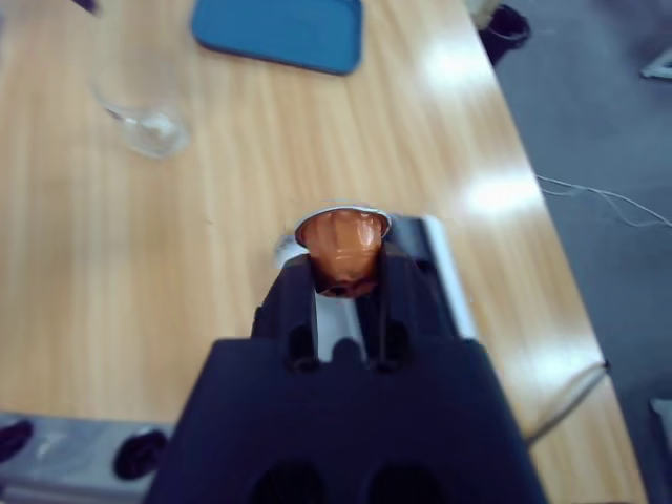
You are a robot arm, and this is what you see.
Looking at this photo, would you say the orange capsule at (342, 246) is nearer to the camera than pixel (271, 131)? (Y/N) Y
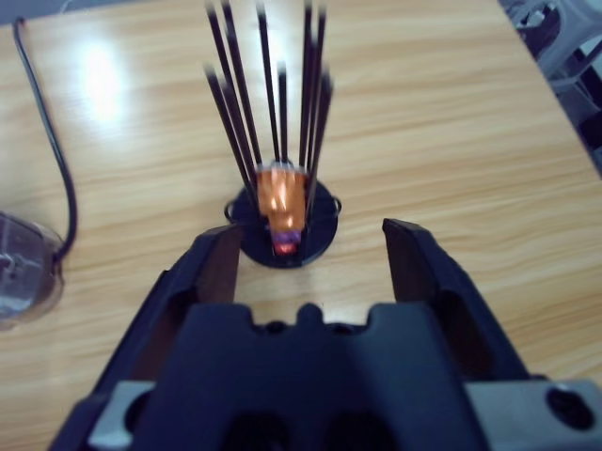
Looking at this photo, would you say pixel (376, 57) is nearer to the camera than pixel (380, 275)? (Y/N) N
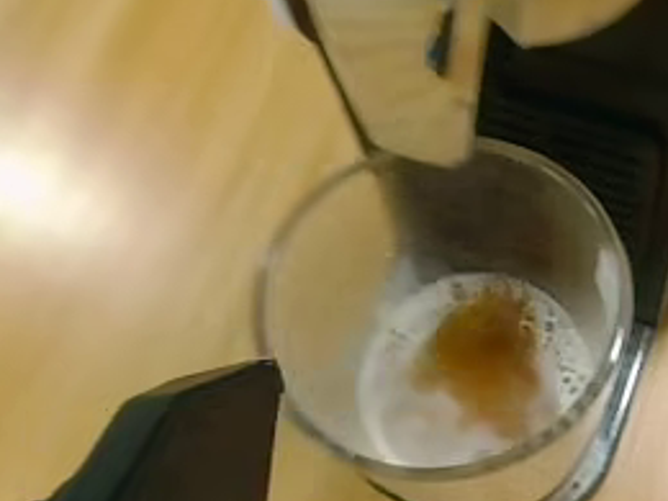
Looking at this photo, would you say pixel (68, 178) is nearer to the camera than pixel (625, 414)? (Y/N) N
